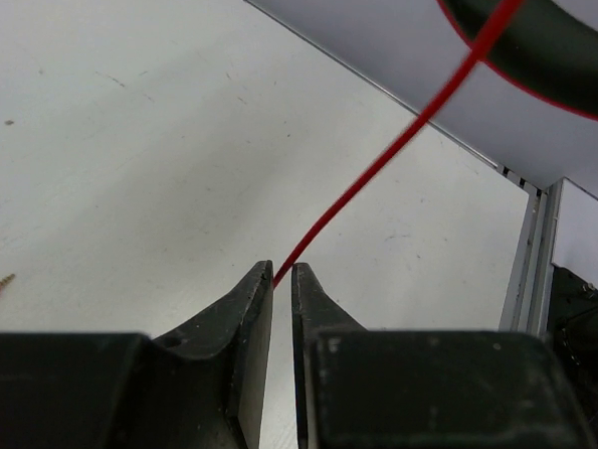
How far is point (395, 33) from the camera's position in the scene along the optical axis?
57.8 cm

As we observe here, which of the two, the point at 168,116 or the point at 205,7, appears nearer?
the point at 168,116

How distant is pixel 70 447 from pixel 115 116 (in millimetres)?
411

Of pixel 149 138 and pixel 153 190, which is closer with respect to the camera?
pixel 153 190

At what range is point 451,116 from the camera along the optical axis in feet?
1.993

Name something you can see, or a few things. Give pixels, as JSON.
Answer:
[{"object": "thin red cord", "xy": [384, 162]}]

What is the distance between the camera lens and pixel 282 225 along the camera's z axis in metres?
0.382

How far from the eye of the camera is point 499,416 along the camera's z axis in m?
0.030

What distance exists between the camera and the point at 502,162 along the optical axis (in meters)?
0.608

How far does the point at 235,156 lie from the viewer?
16.10 inches

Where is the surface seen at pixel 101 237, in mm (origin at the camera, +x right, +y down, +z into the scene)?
(-159, 10, 313)

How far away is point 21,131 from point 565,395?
1.372ft

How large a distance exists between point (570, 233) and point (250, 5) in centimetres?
55.7

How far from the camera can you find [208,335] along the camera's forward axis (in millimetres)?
79

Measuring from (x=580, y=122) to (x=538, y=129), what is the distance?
5.0cm

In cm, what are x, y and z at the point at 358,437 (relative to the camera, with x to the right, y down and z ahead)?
(0.4, 1.6, 3.0)

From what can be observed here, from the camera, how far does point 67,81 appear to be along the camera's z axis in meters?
0.389
